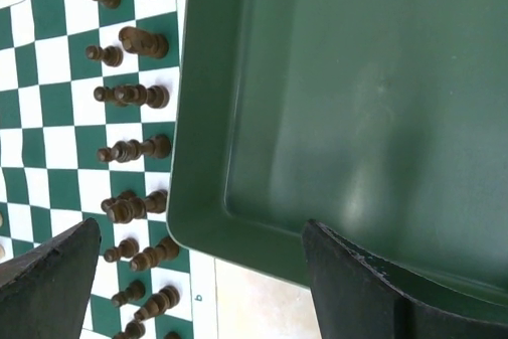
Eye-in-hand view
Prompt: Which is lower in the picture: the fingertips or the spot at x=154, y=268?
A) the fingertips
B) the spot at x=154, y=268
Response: B)

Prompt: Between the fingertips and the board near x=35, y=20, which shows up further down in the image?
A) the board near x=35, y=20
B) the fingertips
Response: B)

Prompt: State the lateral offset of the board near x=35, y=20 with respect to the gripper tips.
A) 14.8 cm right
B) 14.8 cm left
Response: B)

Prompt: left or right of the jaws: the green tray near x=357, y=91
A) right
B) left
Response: A)

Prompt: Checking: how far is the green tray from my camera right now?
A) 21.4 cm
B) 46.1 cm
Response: A)

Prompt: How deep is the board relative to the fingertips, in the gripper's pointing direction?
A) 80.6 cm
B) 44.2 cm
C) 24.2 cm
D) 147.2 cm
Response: C)

